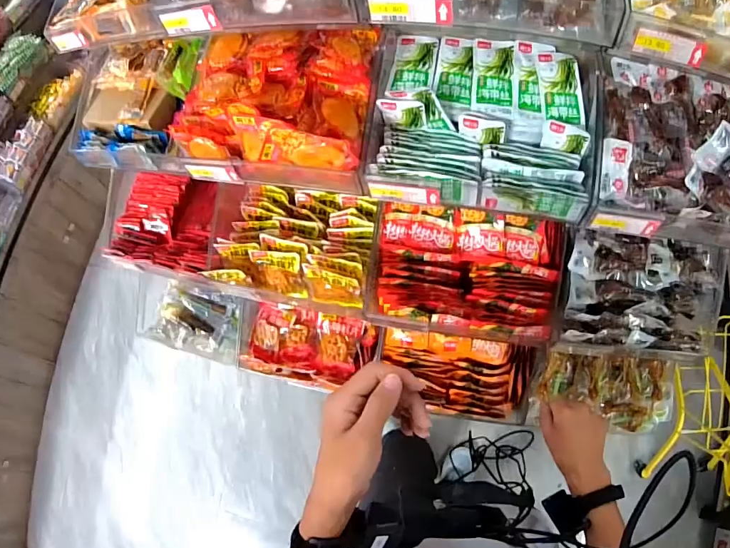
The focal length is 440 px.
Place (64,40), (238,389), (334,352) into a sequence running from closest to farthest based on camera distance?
(64,40)
(334,352)
(238,389)

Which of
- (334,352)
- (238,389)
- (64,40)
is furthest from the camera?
(238,389)

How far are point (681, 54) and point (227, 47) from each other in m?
0.643

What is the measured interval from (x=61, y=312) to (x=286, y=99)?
199.2 cm

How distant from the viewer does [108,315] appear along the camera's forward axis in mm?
1860

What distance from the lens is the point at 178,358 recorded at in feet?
5.588

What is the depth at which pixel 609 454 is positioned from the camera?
1322 mm

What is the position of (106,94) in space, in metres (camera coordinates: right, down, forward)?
(-0.513, -0.335, 0.700)

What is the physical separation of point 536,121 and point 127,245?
814mm

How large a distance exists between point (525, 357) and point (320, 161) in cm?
52.6

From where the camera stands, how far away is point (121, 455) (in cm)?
161.5

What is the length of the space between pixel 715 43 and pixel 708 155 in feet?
0.525

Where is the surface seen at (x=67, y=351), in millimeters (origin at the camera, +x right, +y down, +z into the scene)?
(-1511, 429, 1846)

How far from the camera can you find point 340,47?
55.8 centimetres

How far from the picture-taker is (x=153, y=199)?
0.877m

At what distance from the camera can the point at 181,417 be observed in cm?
163.3

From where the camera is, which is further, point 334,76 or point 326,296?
point 326,296

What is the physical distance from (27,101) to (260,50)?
1.731 metres

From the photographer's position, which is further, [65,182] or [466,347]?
[65,182]

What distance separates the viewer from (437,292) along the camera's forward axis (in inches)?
27.64

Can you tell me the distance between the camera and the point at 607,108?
0.518 m

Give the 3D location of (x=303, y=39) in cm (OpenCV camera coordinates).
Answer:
(-9.4, -34.1, 57.6)
